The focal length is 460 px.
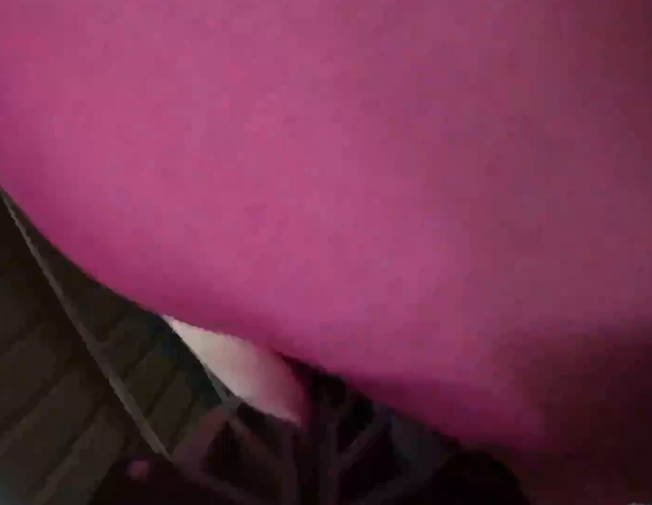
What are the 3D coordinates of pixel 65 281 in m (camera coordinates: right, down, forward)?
(-0.104, 0.012, 0.175)

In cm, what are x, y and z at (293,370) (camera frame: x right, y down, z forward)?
(-0.7, 2.5, 9.7)

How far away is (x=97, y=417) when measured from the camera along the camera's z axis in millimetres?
162

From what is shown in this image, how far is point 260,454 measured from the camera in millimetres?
82

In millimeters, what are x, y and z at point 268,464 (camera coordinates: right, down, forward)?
(-10, 38, 79)

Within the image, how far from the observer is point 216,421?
9.0cm

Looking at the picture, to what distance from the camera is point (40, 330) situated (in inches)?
6.02

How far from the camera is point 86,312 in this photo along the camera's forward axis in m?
0.18

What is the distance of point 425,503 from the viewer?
6.9 cm

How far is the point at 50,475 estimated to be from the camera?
0.13 metres

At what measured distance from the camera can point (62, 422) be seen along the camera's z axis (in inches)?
5.74

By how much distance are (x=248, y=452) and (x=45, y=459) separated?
95 millimetres

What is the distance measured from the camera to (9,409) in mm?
127
